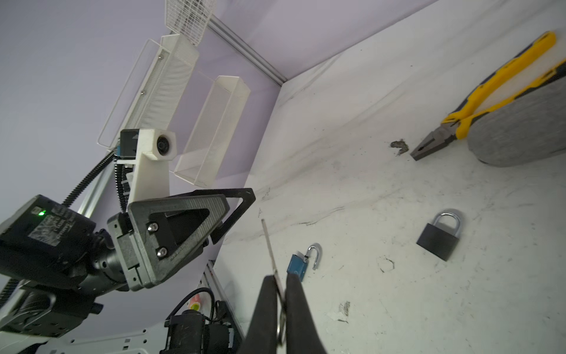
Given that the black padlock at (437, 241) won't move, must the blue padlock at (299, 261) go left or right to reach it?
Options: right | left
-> right
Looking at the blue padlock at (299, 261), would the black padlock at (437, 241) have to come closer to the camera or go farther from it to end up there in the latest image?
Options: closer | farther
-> farther
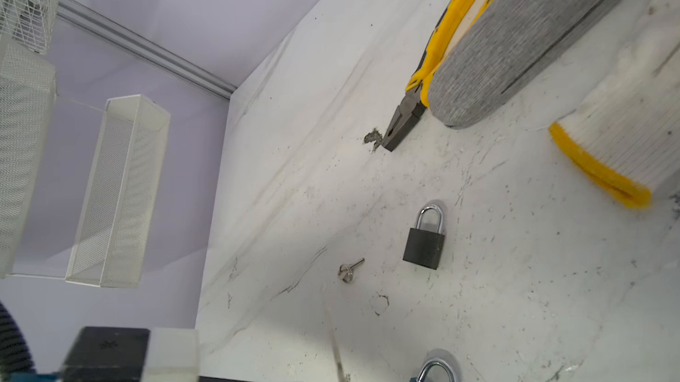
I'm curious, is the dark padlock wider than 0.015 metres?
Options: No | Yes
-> Yes
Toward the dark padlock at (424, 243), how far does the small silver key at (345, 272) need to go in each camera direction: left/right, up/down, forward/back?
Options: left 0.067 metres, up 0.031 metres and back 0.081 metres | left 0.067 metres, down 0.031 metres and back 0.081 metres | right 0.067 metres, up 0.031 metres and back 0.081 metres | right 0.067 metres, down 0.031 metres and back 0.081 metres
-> right 0.067 metres, up 0.031 metres and back 0.081 metres
